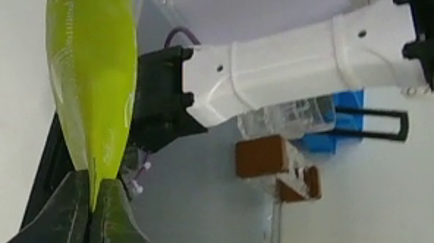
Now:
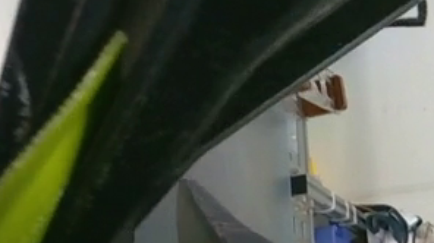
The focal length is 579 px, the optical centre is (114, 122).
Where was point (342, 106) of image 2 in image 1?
[316, 195]
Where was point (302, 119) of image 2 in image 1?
[279, 203]
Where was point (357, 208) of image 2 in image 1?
out of view
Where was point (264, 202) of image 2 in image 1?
out of view
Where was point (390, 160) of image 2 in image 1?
out of view
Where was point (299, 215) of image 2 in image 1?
out of view
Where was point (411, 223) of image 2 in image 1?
out of view
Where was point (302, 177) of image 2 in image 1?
out of view
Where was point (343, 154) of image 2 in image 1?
out of view
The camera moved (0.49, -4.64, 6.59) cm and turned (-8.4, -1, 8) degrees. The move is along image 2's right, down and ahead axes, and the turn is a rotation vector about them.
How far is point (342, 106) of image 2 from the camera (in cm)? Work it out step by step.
Match in image 1: (316, 195)
Lens distortion: small
Without the rotation = (316, 195) rotated by (8.4, 1, -8) degrees = (329, 81)
Disparity in y = 81 - 106 = -25 px
Pixels from centre = 81 - 122 = -41 px
Depth = (focal length * move down - pixels from centre * move ahead) / disparity = (579 * (-4.64) - (-41) * 6.59) / (-25) = (-2686.56 - (-270.19)) / (-25) = -2416.37 / (-25) = 96.7 cm
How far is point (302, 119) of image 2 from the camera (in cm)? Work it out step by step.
Match in image 1: (279, 203)
Lens distortion: small
Without the rotation = (279, 203) rotated by (8.4, 1, -8) degrees = (293, 94)
Disparity in y = 94 - 119 = -25 px
Pixels from centre = 94 - 122 = -28 px
Depth = (focal length * move down - pixels from centre * move ahead) / disparity = (579 * (-4.64) - (-28) * 6.59) / (-25) = (-2686.56 - (-184.52)) / (-25) = -2502.04 / (-25) = 100.1 cm
